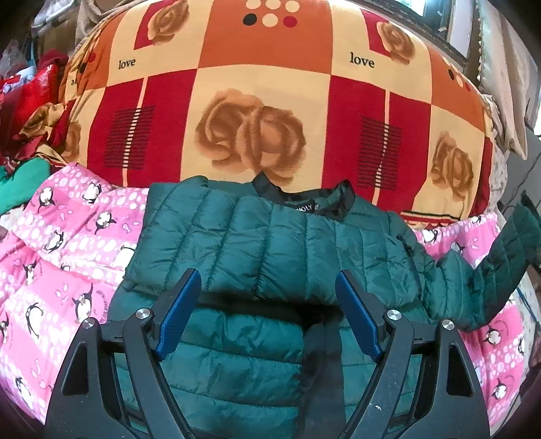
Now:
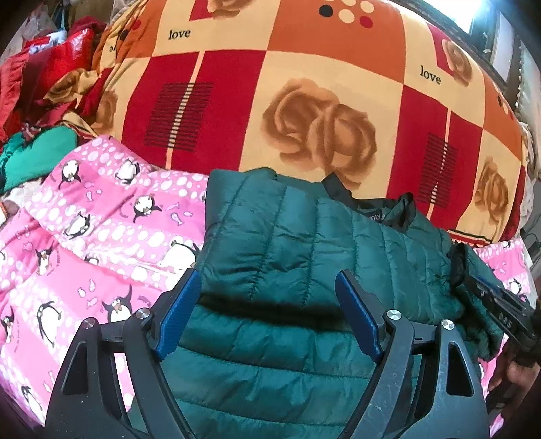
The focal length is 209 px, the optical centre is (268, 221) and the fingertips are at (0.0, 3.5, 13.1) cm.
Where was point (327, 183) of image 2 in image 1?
[256, 182]
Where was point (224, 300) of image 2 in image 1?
[148, 287]
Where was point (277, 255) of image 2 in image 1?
[189, 248]
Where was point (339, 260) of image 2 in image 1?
[249, 249]
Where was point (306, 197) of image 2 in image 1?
[225, 197]
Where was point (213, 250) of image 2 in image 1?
[141, 249]
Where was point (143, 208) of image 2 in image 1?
[103, 222]
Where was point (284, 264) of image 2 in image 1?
[195, 255]
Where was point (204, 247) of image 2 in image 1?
[137, 247]
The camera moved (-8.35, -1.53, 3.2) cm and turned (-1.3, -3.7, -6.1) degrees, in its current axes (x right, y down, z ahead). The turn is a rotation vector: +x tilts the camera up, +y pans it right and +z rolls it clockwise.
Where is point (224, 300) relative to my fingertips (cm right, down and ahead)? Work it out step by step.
In image 1: (148, 287)
Lens distortion: too large to triangulate
Depth ≈ 16.6 cm
Right of the camera ≈ -3.7 cm
Down from the camera ≈ 6.7 cm
Offset = (right, down, depth) - fingertips = (-3.7, 6.7, 16.6) - (0.0, 3.5, 13.1) = (-3.7, 3.2, 3.5) cm
Between the fingers? no
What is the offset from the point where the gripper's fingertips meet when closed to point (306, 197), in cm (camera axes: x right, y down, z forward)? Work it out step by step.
In image 1: (225, 197)
Lens distortion: small
With the camera's turn undone = (225, 197) rotated by (1.3, 3.7, 6.1) degrees = (242, 189)
Disparity in x = 242 - 306 = -64 px
Pixels from centre = 242 - 268 = -26 px
Depth = (focal length · move right - pixels from centre · move ahead) / disparity = (209 · (-8.35) - (-26) · 3.2) / (-64) = (-1745.15 - (-83.2)) / (-64) = -1661.95 / (-64) = 26.0 cm
Right of the camera ≈ 4.9 cm
Down from the camera ≈ -3.0 cm
Offset = (right, down, depth) - fingertips = (4.9, -3.0, 26.0) - (0.0, 3.5, 13.1) = (4.9, -6.5, 12.9) cm
Between the fingers? no
